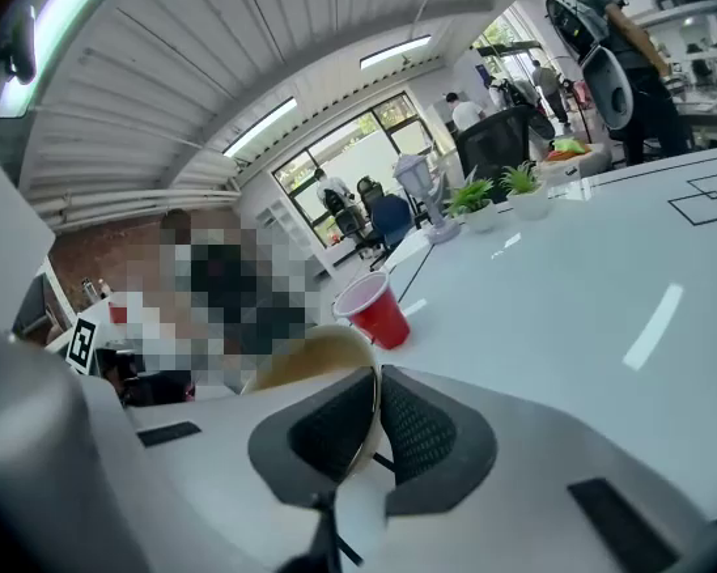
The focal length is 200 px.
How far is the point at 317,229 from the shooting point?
13.847 ft

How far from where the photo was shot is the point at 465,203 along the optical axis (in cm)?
29.1

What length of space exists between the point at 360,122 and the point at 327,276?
3.401m

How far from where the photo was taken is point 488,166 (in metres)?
0.696

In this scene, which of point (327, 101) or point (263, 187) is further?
point (263, 187)

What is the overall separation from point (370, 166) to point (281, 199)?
6.477ft

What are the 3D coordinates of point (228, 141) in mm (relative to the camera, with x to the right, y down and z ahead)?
(-2017, -2120, 2276)

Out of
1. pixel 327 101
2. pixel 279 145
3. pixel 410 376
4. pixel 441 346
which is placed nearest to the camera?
pixel 410 376

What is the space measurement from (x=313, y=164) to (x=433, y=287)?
440.9 centimetres

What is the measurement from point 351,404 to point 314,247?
4.014 meters

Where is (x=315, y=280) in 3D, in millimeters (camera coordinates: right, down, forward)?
(-906, -120, 4183)

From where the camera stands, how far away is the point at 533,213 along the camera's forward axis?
227 millimetres

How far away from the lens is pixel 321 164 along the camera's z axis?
3.696 meters

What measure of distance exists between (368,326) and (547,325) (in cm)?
17.3

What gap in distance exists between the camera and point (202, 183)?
2708 mm

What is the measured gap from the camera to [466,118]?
2064 millimetres

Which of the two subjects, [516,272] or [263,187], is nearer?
[516,272]

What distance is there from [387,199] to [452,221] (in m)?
1.809

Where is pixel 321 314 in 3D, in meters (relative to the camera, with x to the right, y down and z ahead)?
(-0.509, 0.385, 2.687)

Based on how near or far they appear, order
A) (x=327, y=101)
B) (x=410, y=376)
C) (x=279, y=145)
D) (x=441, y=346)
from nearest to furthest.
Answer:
(x=410, y=376), (x=441, y=346), (x=327, y=101), (x=279, y=145)

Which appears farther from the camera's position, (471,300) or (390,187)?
(390,187)

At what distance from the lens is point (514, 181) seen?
22.5 centimetres

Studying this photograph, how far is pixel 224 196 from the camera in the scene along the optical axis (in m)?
3.143
